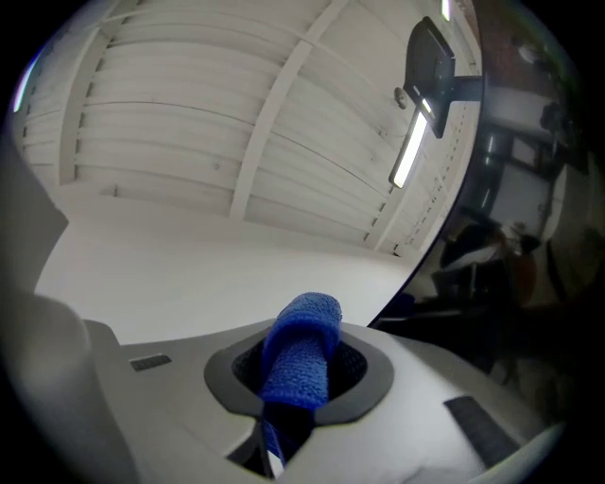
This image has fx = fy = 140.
Q: Could you estimate how far pixel (173, 262) is from the camera, in centimetres? Format: JSON
A: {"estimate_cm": 40.6}
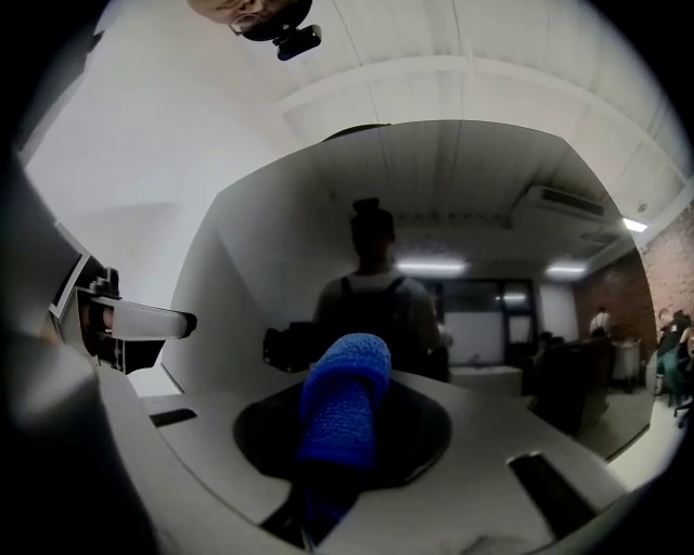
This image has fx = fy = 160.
Q: Could you estimate how far pixel (249, 190) is from the camera, in centimetres? Format: JSON
A: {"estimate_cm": 42.6}
